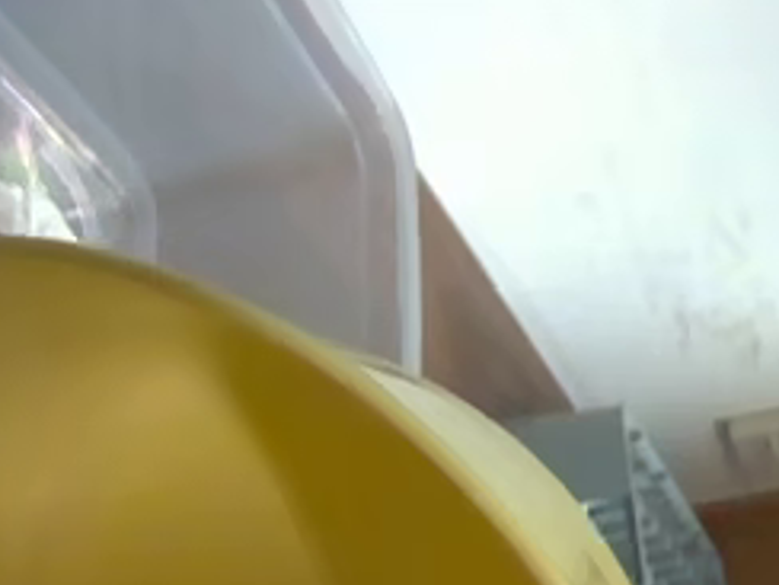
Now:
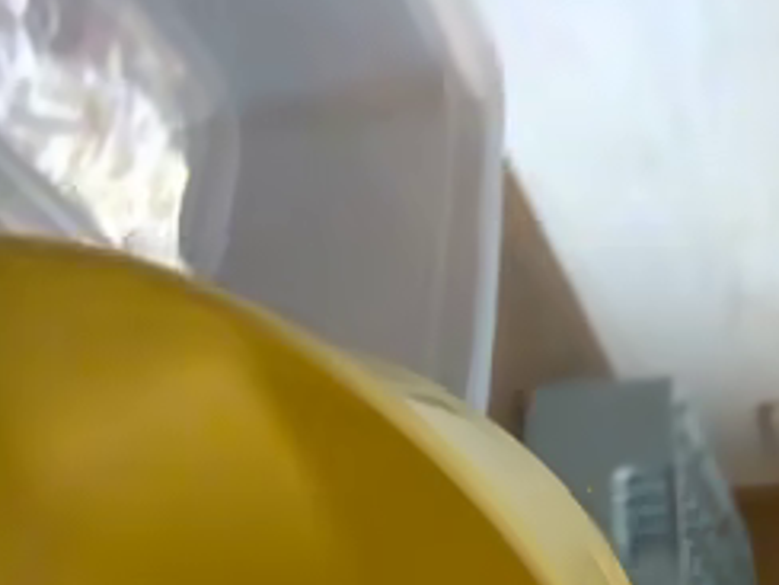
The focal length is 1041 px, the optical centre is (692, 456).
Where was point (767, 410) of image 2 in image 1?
[726, 427]
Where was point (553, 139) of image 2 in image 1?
[485, 179]
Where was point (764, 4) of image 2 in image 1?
[680, 33]
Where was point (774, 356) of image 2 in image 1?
[727, 373]
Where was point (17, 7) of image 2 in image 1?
out of view
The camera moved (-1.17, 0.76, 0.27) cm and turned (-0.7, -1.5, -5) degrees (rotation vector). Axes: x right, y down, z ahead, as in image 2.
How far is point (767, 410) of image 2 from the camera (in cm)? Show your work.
Match in image 1: (726, 427)
Lens distortion: small
Corrected for the turn = (726, 427) rotated by (0.7, 1.5, 5) degrees = (756, 419)
Parallax in x = 756 - 767 = -11 px
Pixels from centre = 756 - 692 = 64 px
Depth = (focal length * move right - pixels from centre * move ahead) / parallax = (1041 * (-1.17) - 64 * 0.27) / (-11) = (-1217.97 - 17.28) / (-11) = -1235.25 / (-11) = 112.3 cm
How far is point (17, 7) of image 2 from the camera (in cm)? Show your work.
Match in image 1: out of view, so can't triangulate
Depth by eye ≈ 21.9 cm
